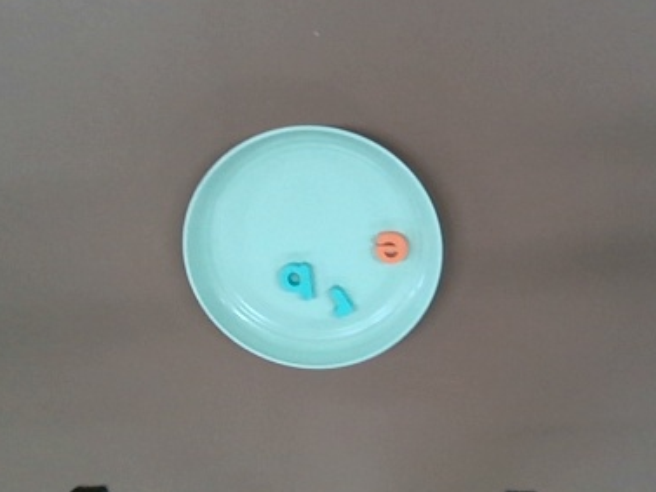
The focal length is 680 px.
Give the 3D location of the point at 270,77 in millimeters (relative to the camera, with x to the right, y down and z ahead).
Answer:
(-41, -123, 496)

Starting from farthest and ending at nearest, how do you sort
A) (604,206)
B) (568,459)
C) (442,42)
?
1. (568,459)
2. (604,206)
3. (442,42)

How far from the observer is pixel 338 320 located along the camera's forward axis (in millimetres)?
553

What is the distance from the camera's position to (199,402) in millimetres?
602

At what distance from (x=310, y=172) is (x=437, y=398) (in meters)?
0.227

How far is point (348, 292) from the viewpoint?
21.51 inches

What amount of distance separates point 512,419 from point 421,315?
0.474 feet

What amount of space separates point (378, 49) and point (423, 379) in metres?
0.276

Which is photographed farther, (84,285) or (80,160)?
(84,285)

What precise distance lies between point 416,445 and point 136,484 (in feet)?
0.884

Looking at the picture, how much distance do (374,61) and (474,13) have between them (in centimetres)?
7.6

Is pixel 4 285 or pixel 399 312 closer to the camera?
pixel 399 312

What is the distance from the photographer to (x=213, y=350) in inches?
22.88

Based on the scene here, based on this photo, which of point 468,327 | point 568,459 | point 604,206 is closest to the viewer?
point 604,206

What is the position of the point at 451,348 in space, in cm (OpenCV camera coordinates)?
(10.4, 8.6, 56.1)

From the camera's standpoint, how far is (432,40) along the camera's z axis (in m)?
0.476

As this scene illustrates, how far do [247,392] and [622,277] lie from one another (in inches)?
12.95

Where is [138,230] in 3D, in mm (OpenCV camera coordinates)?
(-152, -12, 548)

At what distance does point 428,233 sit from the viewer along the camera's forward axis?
1.673 feet

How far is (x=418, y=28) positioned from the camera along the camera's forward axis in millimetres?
475

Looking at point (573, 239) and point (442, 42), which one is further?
point (573, 239)

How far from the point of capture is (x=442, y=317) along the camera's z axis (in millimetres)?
551

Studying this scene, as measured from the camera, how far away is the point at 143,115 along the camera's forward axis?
0.514m
